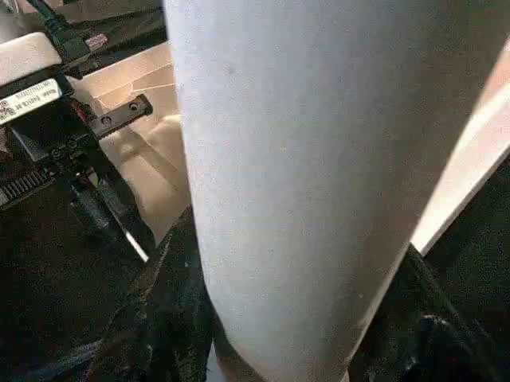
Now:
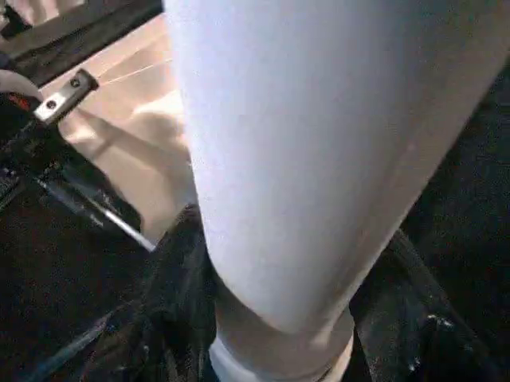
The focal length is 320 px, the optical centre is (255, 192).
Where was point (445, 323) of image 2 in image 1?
on the gripper
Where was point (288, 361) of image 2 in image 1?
out of view
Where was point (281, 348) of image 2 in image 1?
out of view
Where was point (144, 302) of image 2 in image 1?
on the gripper
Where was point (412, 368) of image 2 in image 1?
on the gripper
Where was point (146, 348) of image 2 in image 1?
on the gripper
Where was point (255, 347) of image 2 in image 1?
out of view
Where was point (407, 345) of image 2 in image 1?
on the gripper
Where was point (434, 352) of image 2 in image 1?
on the gripper
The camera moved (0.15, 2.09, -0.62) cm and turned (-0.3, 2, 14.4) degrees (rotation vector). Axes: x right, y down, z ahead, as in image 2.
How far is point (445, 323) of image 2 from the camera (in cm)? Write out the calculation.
In image 1: it moves with the camera, so can't triangulate
Estimated depth ≈ 6.1 cm
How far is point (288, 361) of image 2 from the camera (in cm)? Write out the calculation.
In image 1: out of view, so can't triangulate
Estimated depth ≈ 9.4 cm
